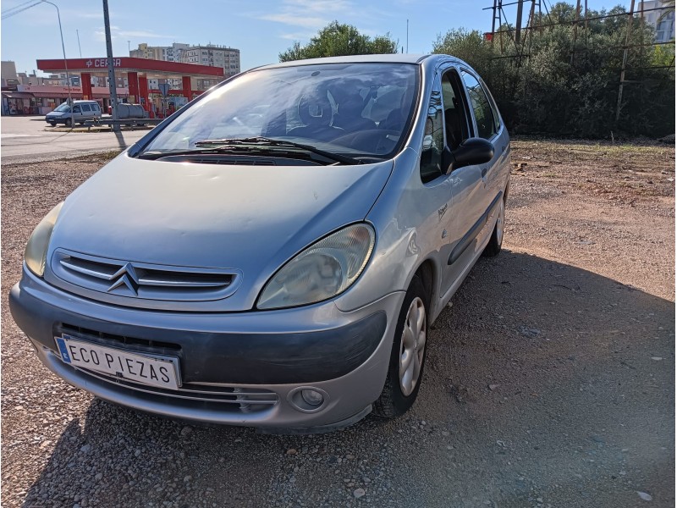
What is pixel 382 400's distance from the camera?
218 cm

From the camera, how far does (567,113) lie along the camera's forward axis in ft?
66.1

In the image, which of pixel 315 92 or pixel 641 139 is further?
pixel 641 139

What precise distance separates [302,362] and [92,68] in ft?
145

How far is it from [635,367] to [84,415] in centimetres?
287

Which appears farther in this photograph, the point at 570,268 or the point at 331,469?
the point at 570,268

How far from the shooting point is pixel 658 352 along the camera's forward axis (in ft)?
10.1

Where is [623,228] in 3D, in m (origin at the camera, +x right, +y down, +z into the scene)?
(3.18, -0.29, 5.87)

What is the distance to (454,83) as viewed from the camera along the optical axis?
3.49 metres

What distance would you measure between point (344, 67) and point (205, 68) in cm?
4634

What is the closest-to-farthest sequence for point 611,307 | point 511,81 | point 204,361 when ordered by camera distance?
point 204,361 → point 611,307 → point 511,81

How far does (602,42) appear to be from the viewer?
1966 centimetres

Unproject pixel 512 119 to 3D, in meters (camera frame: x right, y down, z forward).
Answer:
(7.41, -5.71, 22.38)

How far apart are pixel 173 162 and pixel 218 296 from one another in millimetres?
1106

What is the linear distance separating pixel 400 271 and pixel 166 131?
1.84 m

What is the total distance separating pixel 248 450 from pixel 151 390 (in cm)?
52

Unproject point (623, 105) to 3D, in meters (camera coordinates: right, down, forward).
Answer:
(10.42, -5.44, 19.22)

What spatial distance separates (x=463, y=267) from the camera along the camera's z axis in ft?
10.5

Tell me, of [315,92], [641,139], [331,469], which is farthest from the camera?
[641,139]

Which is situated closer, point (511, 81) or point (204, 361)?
point (204, 361)

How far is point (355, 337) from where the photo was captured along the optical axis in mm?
1832

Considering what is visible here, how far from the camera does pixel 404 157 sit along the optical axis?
94.3 inches

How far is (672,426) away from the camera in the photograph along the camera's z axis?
2373mm
